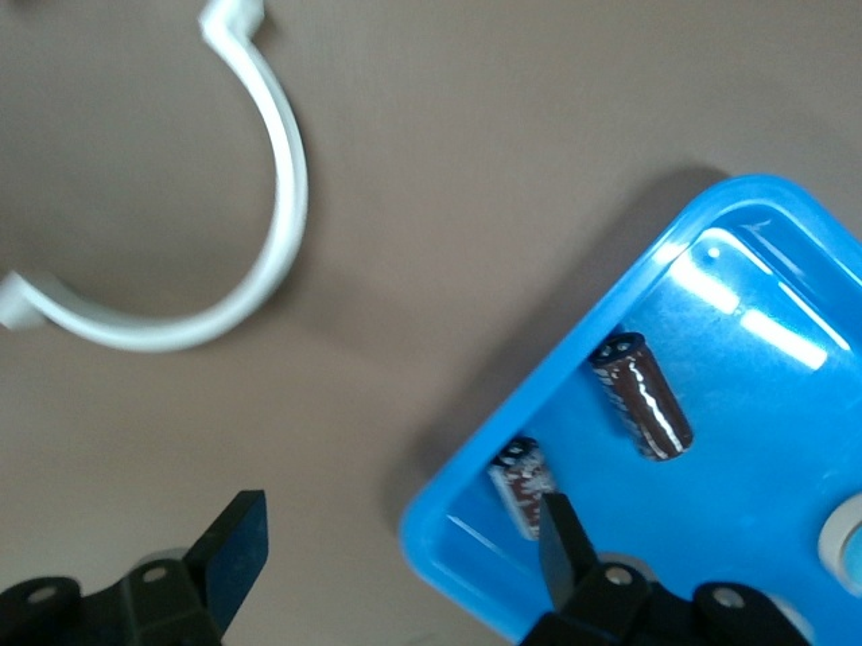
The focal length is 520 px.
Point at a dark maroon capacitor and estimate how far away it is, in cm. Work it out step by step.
Location: (624, 364)
Endpoints: (618, 409), (667, 384)
Size in pixels = √((667 − 618)² + (409 − 384)²) = 55 px
True size ≈ 2.7 cm
Depth = focal length × true size / size in pixels = 520 × 2.7 / 55 = 25.5 cm
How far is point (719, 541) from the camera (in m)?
0.304
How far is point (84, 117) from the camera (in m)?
0.251
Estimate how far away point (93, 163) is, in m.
0.257
